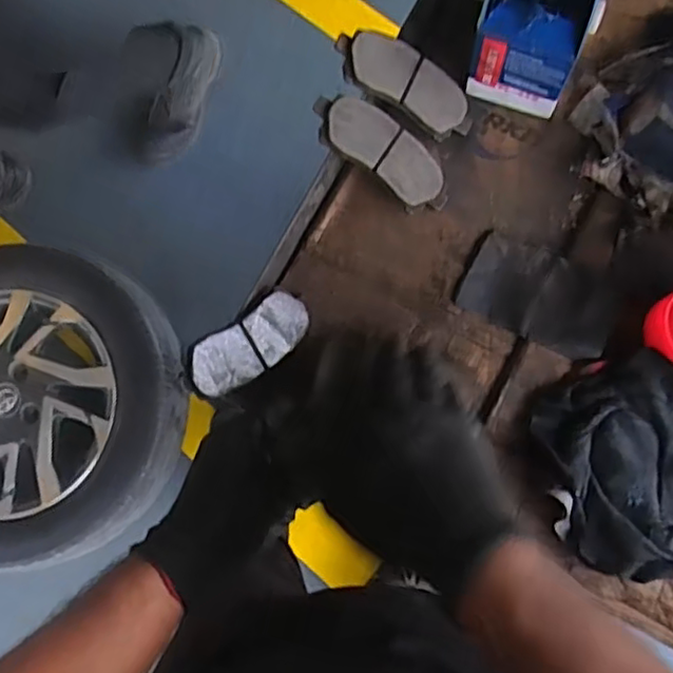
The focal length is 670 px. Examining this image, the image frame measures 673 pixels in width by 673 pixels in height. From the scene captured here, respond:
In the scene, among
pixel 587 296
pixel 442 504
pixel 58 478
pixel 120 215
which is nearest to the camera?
pixel 442 504

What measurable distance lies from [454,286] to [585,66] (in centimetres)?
22.7

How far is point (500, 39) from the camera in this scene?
1.629 ft

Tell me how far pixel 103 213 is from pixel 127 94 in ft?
0.859

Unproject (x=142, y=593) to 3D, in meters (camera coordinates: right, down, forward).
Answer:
(-0.111, 0.148, 0.387)

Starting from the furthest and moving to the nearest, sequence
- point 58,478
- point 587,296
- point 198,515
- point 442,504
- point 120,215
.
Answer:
point 120,215
point 58,478
point 587,296
point 198,515
point 442,504

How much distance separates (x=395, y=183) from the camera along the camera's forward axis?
52.9cm

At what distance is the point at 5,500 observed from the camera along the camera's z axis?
1.209 metres

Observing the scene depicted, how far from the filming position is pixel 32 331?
128.7 cm

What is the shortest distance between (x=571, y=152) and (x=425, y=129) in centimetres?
12.3

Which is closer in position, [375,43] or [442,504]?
[442,504]

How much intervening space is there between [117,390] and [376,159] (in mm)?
868

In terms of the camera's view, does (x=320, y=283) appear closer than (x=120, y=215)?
Yes

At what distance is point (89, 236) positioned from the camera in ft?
4.954

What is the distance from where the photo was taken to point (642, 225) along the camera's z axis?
527 millimetres

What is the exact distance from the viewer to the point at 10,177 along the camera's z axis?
150.8 centimetres

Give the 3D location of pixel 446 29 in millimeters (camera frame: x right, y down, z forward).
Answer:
(98, -273, 597)

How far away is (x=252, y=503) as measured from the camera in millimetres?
430

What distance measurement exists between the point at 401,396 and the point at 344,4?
1.494 metres

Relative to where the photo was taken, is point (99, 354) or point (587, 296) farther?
point (99, 354)

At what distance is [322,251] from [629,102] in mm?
276

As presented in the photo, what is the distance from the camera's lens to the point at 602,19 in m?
0.572

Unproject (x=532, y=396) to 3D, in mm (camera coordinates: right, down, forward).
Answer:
(147, 45, 504)
